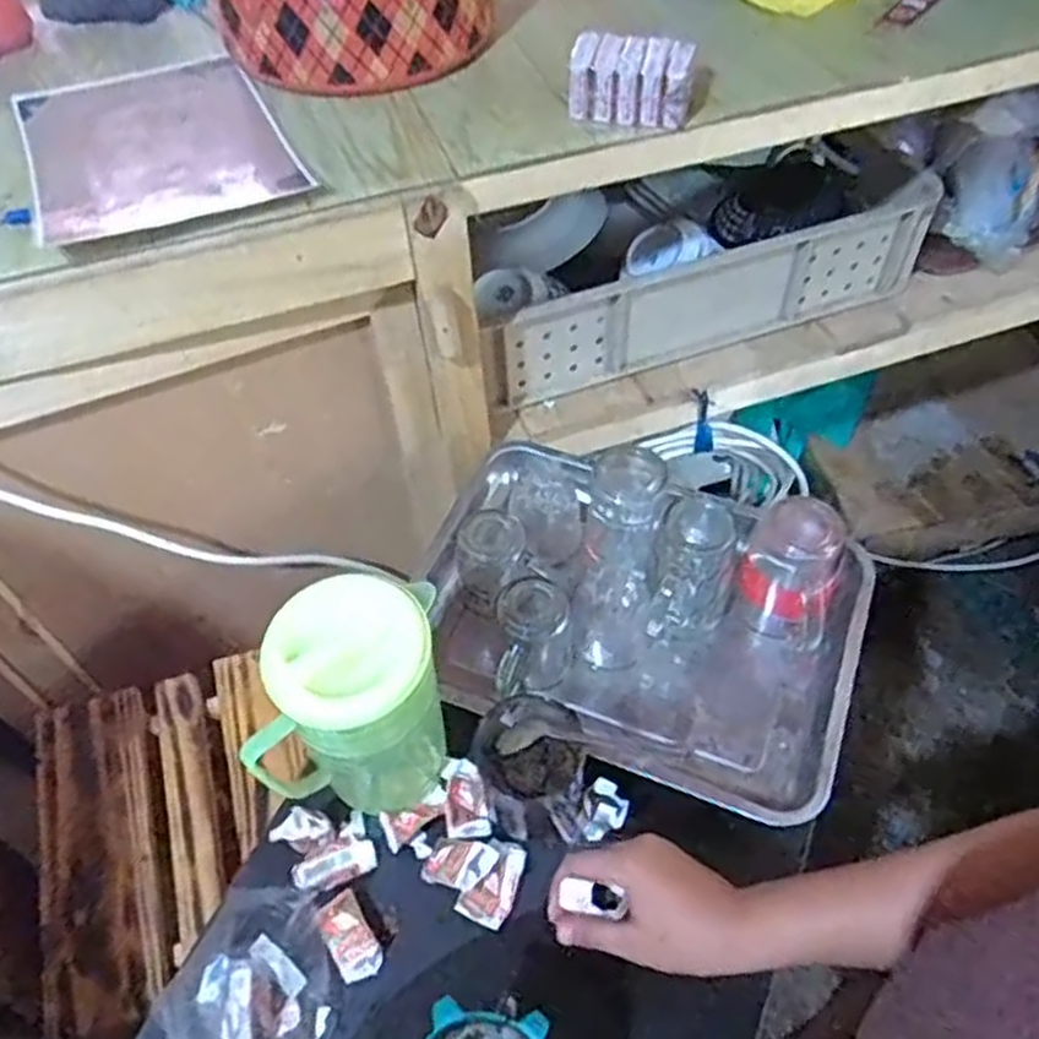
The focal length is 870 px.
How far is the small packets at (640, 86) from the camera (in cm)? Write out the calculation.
Edges: (568, 80), (695, 80)
Physical size: about 11.0 cm
Size in the image = 695 - 568 = 127 px
Distance = focal length * physical size / size in the image = 870 * 11.0 / 127 = 75.4 cm
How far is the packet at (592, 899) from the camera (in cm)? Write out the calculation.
Edges: (557, 892), (628, 905)
Physical size: about 4.5 cm
Size in the image = sqrt((628 - 557)^2 + (905 - 892)^2) = 72 px
Distance = focal length * physical size / size in the image = 870 * 4.5 / 72 = 54.4 cm
